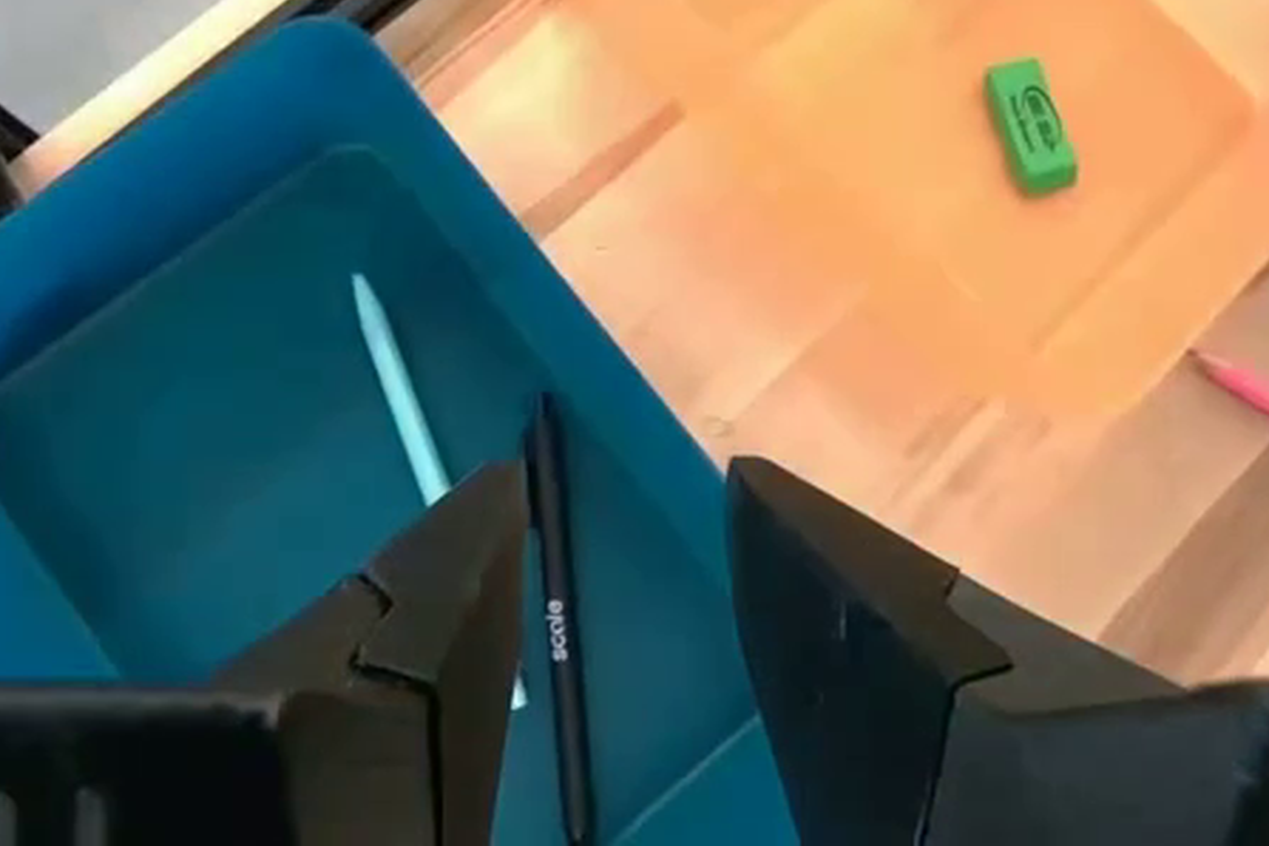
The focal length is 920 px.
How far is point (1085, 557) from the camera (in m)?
0.31
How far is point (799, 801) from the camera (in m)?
0.09
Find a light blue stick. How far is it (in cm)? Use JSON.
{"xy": [376, 333], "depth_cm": 30.3}
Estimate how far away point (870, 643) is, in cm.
7.0
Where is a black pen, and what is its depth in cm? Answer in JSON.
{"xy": [540, 435], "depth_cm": 30.2}
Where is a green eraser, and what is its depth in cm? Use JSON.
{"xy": [1026, 117], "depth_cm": 32.7}
